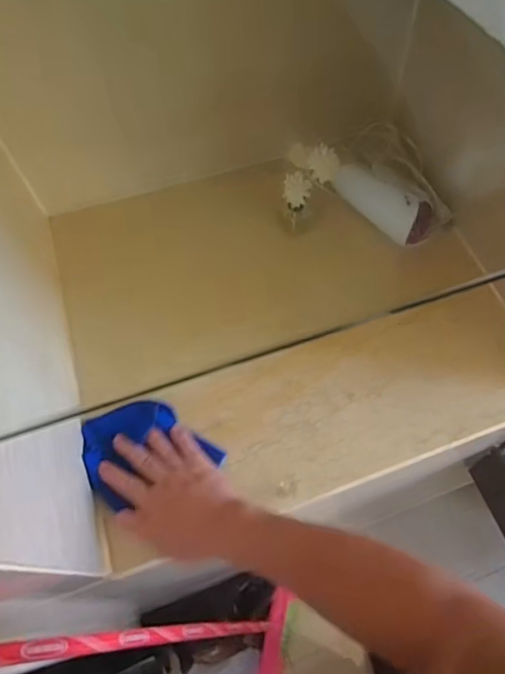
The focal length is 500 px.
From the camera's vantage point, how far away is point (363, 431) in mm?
613

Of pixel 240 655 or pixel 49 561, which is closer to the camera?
pixel 49 561

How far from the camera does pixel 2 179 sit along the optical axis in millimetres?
671

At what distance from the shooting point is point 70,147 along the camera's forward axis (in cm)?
76.2

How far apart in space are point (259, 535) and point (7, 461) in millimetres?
235

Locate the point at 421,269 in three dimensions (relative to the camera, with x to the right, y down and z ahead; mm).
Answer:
(262, -104, 744)

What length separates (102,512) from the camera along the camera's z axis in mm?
585

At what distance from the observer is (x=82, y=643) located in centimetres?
66.0

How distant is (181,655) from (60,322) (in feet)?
3.234

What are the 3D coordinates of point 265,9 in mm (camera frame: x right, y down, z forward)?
(20, -477, 708)

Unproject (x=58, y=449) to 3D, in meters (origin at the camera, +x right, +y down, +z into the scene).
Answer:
(-0.194, 0.113, 0.523)

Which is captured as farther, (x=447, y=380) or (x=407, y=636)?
(x=447, y=380)

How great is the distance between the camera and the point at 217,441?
61.8cm

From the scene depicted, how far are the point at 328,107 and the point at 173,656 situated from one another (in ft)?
4.208

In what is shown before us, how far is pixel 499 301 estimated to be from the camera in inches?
26.13

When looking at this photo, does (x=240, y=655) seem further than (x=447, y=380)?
Yes

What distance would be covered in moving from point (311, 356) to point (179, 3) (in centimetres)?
53.8

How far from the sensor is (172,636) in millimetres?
808

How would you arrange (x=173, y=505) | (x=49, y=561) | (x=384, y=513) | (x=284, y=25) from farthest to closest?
(x=384, y=513), (x=284, y=25), (x=173, y=505), (x=49, y=561)

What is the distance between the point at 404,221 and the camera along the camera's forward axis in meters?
0.681

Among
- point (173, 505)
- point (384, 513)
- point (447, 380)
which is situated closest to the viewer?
point (173, 505)

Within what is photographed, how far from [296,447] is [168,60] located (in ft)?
1.962

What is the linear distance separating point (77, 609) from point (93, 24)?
3.276 feet
